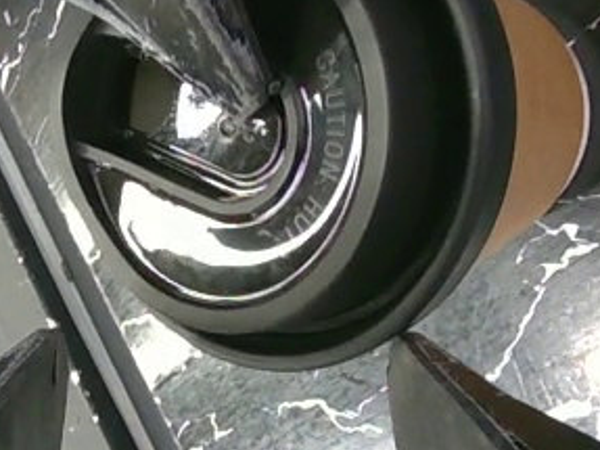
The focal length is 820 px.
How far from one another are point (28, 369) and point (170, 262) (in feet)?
0.116

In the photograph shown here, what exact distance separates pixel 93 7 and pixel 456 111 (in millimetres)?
58

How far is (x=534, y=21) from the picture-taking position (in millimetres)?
165

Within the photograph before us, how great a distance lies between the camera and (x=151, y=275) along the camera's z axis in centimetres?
14.9

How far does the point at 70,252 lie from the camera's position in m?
0.358

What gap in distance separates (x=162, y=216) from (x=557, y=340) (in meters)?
0.119

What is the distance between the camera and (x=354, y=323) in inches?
5.37

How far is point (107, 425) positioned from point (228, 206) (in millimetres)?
248

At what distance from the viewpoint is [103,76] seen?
0.154m

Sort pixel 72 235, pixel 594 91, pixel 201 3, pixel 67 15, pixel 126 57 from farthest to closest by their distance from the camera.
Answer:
pixel 72 235, pixel 67 15, pixel 594 91, pixel 126 57, pixel 201 3

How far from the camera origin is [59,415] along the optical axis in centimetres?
13.9

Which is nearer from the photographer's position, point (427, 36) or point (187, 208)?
point (427, 36)

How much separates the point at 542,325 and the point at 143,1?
14.7cm

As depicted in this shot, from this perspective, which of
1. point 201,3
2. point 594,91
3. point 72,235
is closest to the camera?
point 201,3

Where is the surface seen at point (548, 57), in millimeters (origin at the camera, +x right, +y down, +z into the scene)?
(48, -33, 165)

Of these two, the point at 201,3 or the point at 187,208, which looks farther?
the point at 187,208

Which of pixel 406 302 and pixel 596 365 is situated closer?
pixel 406 302

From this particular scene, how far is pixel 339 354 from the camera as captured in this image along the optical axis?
0.451 ft

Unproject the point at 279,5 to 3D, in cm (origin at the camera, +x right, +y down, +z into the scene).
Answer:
(-0.3, -3.4, 12.9)

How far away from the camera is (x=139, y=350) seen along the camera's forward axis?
1.098ft

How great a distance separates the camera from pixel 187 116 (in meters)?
0.146

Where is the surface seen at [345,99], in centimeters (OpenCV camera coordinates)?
(0.7, -1.8, 12.2)
